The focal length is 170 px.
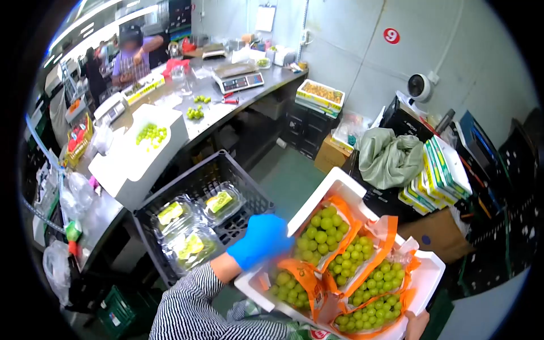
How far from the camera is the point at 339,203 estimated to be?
451mm

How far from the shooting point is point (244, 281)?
29.3 cm

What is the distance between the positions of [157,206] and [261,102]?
161.3 centimetres

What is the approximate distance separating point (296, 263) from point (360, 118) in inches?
68.00

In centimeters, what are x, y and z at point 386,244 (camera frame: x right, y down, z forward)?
(29.0, 20.6, 39.7)

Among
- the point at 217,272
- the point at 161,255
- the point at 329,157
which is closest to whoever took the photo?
the point at 217,272

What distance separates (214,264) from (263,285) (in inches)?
5.21

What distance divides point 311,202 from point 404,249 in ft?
1.048

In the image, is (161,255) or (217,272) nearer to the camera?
(217,272)

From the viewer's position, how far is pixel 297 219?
0.352 meters

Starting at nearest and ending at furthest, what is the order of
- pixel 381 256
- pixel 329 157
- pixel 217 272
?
pixel 217 272 < pixel 381 256 < pixel 329 157

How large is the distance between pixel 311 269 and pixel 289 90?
1.736 metres

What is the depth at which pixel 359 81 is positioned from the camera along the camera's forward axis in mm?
1547

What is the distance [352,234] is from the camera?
410 mm

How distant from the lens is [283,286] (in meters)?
0.341

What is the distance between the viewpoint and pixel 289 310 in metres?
0.306

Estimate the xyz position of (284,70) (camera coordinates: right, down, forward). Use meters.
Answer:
(0.006, -1.047, 1.565)

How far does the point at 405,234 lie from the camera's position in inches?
52.51

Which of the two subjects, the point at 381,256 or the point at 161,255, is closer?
the point at 381,256

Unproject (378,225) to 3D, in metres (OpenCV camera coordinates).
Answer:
(0.246, 0.140, 0.389)

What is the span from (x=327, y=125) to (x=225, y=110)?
985mm

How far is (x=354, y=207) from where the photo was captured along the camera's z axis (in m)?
0.428
